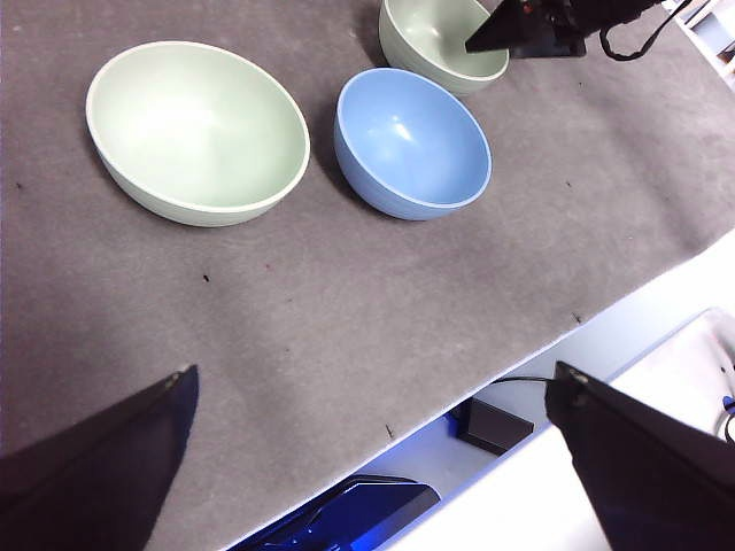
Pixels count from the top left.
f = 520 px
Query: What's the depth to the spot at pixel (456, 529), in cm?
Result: 35.8
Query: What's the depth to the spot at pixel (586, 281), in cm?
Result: 50.9
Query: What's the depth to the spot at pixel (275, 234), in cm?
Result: 39.0
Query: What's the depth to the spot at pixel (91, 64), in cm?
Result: 39.1
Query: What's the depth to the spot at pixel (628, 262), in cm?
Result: 55.1
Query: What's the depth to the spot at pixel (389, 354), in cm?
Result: 38.3
